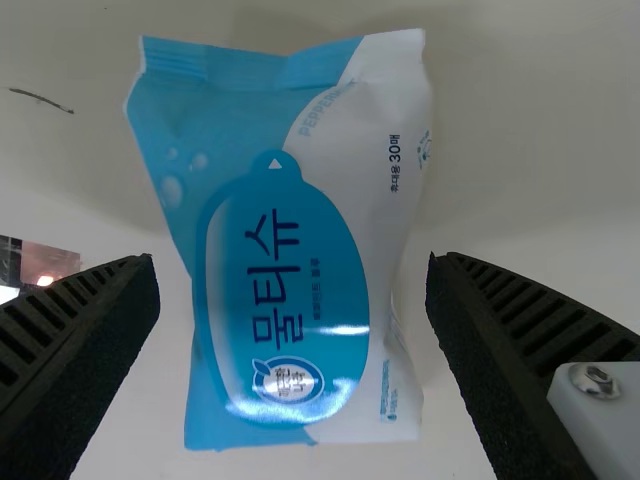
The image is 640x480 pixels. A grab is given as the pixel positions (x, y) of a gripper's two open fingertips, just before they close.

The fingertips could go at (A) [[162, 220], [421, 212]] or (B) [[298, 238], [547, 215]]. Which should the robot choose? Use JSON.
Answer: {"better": "A", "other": "finger_hits_object"}

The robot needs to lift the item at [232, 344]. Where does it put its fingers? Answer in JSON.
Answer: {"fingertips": [[166, 253], [423, 237]]}

